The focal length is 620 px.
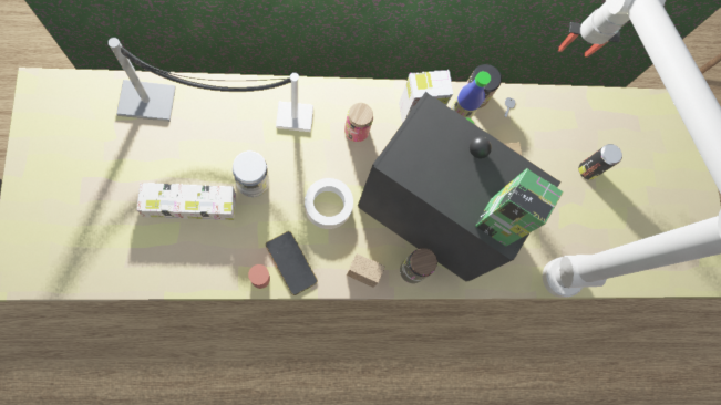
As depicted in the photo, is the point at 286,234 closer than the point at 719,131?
No

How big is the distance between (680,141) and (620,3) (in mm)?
674

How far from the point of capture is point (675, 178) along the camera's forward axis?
1617mm

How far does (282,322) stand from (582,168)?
1245 millimetres

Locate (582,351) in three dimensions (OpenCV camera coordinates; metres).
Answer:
(0.853, 0.575, 2.395)

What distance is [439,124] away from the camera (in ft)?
4.050

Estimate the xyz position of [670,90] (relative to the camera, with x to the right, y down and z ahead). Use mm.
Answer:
(505, -183, 1008)

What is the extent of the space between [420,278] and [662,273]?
64.5 cm

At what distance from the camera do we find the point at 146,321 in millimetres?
2264

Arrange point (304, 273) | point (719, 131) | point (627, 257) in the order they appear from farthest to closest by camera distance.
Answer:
1. point (304, 273)
2. point (627, 257)
3. point (719, 131)

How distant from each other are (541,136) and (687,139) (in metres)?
0.405

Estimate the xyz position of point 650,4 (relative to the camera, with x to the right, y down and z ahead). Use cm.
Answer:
(50.9, -34.7, 108.5)

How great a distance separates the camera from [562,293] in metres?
1.473

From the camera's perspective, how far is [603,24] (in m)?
1.230

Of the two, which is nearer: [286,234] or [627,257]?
[627,257]

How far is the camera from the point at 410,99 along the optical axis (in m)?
1.458

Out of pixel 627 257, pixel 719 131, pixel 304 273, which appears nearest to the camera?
pixel 719 131

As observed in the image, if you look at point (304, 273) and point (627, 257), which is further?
point (304, 273)

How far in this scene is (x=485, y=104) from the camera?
160.0 cm

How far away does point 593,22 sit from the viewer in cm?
125.6

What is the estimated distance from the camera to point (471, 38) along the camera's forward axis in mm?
1775

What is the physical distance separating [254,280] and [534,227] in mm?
638

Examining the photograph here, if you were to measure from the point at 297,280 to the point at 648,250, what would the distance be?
75.0 centimetres
